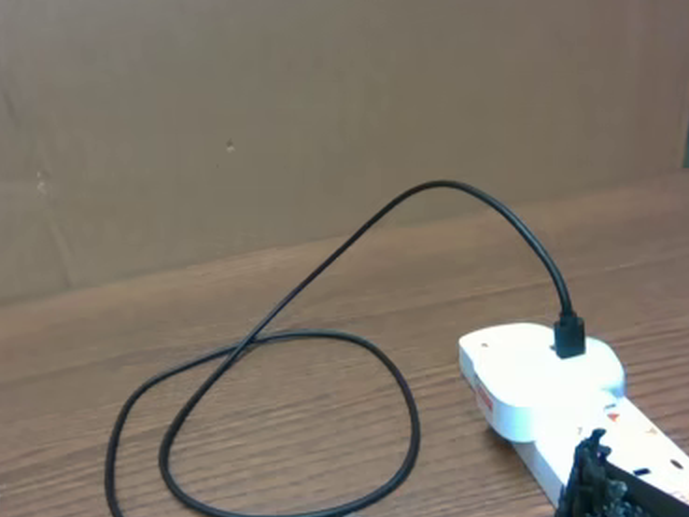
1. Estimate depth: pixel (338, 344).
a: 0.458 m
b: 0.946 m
a
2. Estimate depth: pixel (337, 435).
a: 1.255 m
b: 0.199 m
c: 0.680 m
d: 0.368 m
d
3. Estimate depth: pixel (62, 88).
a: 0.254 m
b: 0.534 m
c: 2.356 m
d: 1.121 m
b
